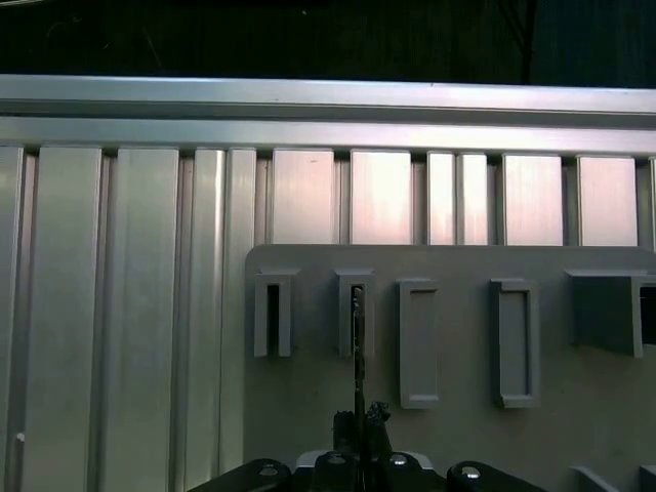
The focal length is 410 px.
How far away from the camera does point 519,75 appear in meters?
1.02

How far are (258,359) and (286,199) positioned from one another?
0.08m

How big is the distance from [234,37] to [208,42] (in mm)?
65

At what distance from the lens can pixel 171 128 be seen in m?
0.21

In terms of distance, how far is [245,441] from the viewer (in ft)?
0.63

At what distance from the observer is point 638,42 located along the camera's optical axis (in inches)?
41.36

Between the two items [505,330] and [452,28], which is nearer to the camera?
[505,330]

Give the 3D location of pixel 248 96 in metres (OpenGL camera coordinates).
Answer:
(-0.040, 0.079, -0.207)

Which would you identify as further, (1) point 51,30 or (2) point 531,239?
(1) point 51,30

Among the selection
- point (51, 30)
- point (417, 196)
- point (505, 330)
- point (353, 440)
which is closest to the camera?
point (353, 440)

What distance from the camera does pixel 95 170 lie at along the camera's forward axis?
204 millimetres

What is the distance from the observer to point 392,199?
20.6 cm

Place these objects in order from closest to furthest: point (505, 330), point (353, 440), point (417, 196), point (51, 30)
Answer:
point (353, 440), point (505, 330), point (417, 196), point (51, 30)

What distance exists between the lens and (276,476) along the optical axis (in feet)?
0.33

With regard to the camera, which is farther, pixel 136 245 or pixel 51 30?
pixel 51 30

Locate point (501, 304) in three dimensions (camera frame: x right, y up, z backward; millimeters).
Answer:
(82, -25, -190)

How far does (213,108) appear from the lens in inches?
8.23

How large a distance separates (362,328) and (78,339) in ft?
0.46

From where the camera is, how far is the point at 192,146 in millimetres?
207

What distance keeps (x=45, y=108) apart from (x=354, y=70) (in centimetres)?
91.2

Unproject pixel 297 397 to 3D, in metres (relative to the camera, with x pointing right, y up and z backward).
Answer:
(-0.014, -0.070, -0.194)

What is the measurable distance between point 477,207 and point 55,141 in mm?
217

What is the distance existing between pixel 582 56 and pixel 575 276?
44.43 inches
